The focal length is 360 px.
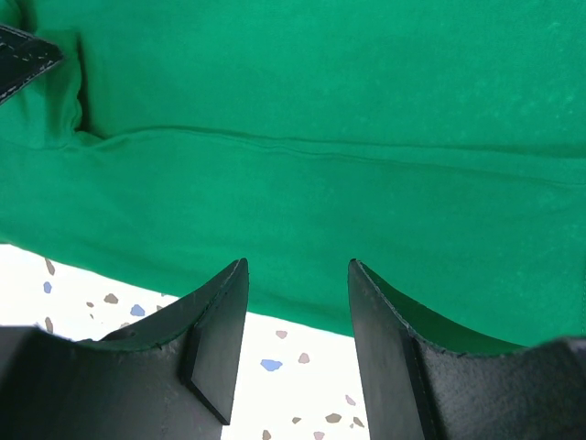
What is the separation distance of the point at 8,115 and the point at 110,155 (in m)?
0.12

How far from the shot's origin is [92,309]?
346mm

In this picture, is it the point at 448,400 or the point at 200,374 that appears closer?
the point at 448,400

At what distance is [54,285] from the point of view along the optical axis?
36.1 cm

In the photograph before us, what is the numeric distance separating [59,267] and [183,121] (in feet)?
0.70

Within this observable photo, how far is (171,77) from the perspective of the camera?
0.25 meters

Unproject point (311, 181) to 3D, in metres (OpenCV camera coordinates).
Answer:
(0.007, -0.029, 0.231)

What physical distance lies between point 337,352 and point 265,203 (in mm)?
117

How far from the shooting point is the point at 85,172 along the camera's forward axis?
11.90 inches

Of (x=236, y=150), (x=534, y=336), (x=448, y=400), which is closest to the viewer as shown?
(x=448, y=400)

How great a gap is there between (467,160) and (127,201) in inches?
9.93

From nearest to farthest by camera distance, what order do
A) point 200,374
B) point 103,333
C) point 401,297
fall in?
point 200,374 → point 401,297 → point 103,333

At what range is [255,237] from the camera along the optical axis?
0.26m

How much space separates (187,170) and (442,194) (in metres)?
0.18

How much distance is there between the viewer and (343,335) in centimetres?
24.8

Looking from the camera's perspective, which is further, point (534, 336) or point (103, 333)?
point (103, 333)

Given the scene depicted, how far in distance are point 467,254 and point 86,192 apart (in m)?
0.30

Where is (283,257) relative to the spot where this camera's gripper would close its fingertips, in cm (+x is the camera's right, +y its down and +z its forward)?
(-1.0, 0.4, 10.2)

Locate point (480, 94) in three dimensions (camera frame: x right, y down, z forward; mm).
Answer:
(94, -69, 187)

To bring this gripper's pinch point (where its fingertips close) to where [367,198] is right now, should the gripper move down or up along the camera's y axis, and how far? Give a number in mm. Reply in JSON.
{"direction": "up", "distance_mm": 35}

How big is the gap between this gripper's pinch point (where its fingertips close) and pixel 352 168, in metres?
0.09

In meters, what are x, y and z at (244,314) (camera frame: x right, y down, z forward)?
(-0.022, 0.035, 0.140)

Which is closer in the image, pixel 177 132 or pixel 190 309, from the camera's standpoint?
pixel 190 309

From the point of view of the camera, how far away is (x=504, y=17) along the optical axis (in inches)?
6.94

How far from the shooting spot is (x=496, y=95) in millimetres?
185

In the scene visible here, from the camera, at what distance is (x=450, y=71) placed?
0.19 m

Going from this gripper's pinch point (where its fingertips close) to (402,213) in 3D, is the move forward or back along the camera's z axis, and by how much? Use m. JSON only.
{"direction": "forward", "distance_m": 0.065}
